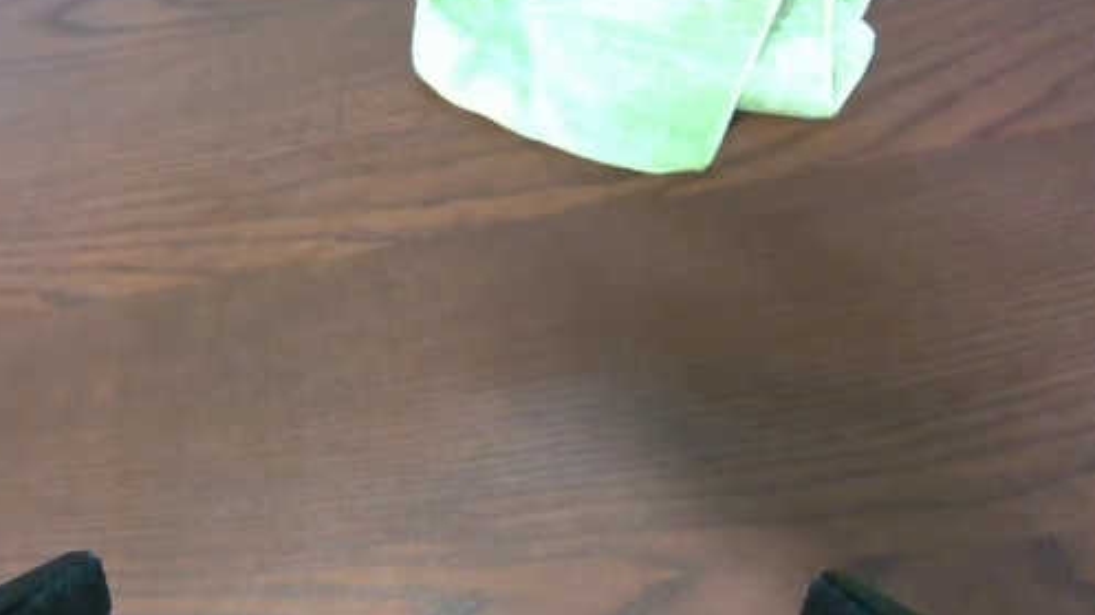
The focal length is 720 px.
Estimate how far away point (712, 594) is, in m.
0.275
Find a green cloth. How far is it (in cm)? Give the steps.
Location: (613, 58)
Edge pixels: (417, 69), (864, 69)
Size in pixels = 864 − 417 = 447 px
True size ≈ 22.5 cm
Depth = focal length × true size ÷ size in pixels = 720 × 22.5 ÷ 447 = 36.2 cm
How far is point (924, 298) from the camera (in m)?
0.305
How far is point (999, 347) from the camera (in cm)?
29.1
